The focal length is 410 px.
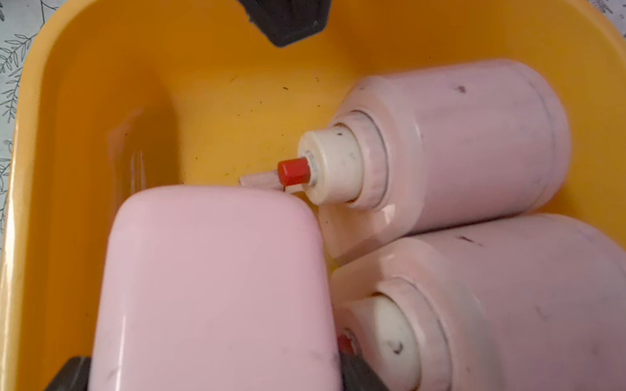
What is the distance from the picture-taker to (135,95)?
7.43 inches

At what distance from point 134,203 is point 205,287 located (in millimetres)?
25

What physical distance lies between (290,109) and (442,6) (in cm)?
8.5

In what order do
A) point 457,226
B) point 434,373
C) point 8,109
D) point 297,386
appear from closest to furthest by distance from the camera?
point 297,386 < point 434,373 < point 457,226 < point 8,109

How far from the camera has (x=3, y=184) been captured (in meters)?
0.170

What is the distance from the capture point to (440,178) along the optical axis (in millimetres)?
142

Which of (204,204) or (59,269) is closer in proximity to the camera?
(204,204)

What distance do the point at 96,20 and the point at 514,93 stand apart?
0.151 m

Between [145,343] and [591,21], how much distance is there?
0.727ft

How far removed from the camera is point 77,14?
13.3cm

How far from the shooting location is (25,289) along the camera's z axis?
4.15 inches

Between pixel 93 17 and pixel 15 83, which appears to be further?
pixel 15 83

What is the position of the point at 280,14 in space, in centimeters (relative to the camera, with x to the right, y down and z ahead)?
(-0.8, -4.2, 10.1)

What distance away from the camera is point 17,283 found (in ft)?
0.341

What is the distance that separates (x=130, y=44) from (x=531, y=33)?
7.43 inches

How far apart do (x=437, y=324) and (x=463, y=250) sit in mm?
21

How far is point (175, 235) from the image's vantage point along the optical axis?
0.085 m

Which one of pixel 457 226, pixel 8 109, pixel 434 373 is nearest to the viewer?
pixel 434 373

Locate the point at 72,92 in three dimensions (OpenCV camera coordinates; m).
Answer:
(-0.097, -0.039, 0.146)

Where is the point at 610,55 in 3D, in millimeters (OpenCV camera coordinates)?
(120, -57, 206)

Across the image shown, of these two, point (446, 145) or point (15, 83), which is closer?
point (446, 145)

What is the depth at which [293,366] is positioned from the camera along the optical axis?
8.2 cm

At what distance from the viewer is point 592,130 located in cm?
21.4
